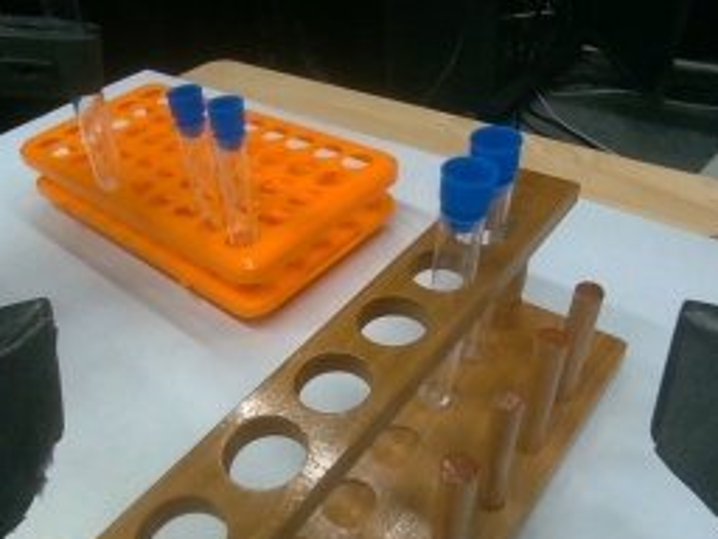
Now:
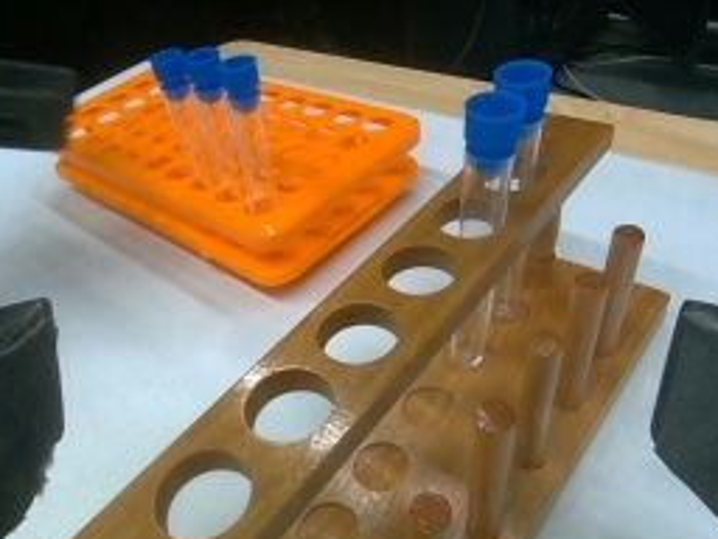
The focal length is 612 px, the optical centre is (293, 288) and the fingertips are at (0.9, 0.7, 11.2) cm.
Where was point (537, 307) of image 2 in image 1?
[502, 349]
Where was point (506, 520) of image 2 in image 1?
out of view
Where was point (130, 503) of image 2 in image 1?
out of view
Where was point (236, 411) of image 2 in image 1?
[214, 456]
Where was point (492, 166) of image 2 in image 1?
[465, 227]
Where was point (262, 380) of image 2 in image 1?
[239, 426]
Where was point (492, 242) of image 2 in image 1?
[462, 296]
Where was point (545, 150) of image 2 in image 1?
[515, 205]
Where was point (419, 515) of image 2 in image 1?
out of view
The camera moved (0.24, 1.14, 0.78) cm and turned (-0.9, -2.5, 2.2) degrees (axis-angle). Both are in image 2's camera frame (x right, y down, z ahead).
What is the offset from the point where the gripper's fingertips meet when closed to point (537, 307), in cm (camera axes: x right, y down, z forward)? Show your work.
Same point in image 1: (502, 349)
Lens distortion: small
With the camera's turn undone = (502, 349) rotated by (0.9, 2.5, -2.2) degrees = (534, 332)
Parallax in y = 332 − 307 = 25 px
Pixels from centre = 332 − 288 = 44 px
Depth = (focal length × move down − pixels from centre × move ahead) ÷ parallax = (612 × 1.14 − 44 × 0.78) ÷ 25 = (697.68 − 34.32) ÷ 25 = 663.36 ÷ 25 = 26.5 cm
Right of the camera = (x − centre x) × depth ÷ focal length = (537 − 293) × 26.5 ÷ 612 = 10.6 cm
Down from the camera = (y − centre y) × depth ÷ focal length = (307 − 288) × 26.5 ÷ 612 = 0.8 cm
From the fingertips = (right, down, depth) − fingertips = (10.6, 0.8, 26.5) − (0.9, 0.7, 11.2) = (9.7, 0.1, 15.3) cm
Is that point where the fingertips would close? no
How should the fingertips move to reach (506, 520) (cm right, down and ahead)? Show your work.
Same point in image 1: out of view, so can't triangulate
Depth ≈ 19.2 cm
Right of the camera = (x − centre x) × depth ÷ focal length = (506 − 293) × 19.2 ÷ 612 = 6.7 cm
Down from the camera = (y − centre y) × depth ÷ focal length = (520 − 288) × 19.2 ÷ 612 = 7.3 cm
From the fingertips = (right, down, depth) − fingertips = (6.7, 7.3, 19.2) − (0.9, 0.7, 11.2) = (5.8, 6.6, 8.0) cm
Is that point where the fingertips would close? no
